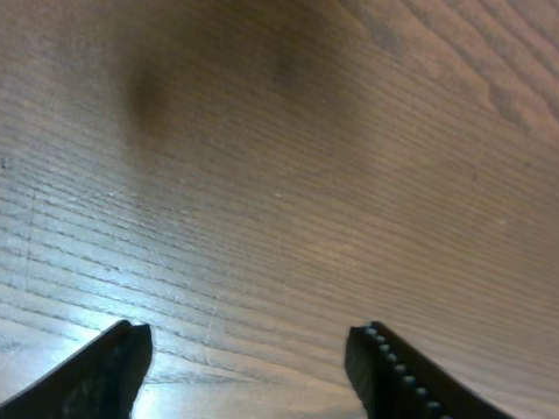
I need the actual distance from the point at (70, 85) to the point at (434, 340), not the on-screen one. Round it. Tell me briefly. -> Approximately 24 centimeters.
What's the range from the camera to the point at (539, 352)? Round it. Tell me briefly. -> 28 centimeters.
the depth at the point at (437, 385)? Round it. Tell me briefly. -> Depth: 7 centimeters.
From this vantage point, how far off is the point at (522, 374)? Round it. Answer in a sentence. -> The depth is 28 centimeters.
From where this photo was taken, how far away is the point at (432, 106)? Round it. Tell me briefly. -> Roughly 20 centimeters from the viewpoint.
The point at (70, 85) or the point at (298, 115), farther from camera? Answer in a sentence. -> The point at (298, 115), it's more distant.
